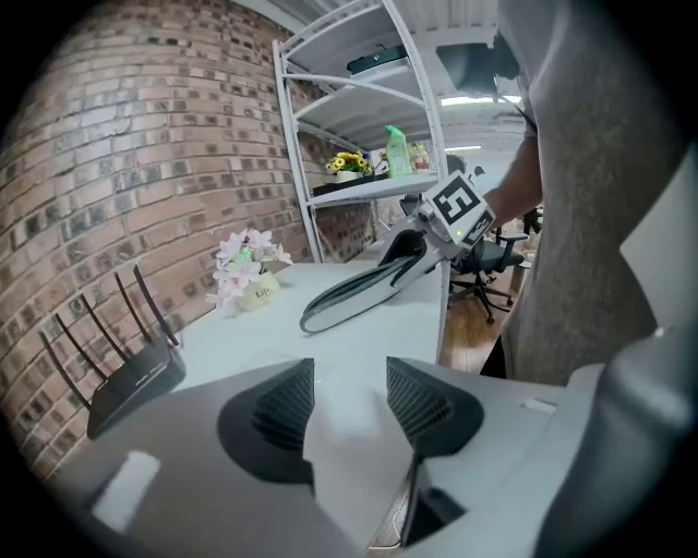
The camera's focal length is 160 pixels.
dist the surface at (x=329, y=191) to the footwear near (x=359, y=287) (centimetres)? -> 59.0 cm
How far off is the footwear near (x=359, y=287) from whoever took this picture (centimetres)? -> Somewhere near 25.2 cm.
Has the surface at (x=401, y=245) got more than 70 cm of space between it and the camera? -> nope
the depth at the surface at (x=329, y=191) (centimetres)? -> Close to 67.8 cm.
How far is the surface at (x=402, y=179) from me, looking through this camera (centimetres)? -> It's 48.8 cm away.
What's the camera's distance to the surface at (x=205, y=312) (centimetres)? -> Its depth is about 42.1 cm.
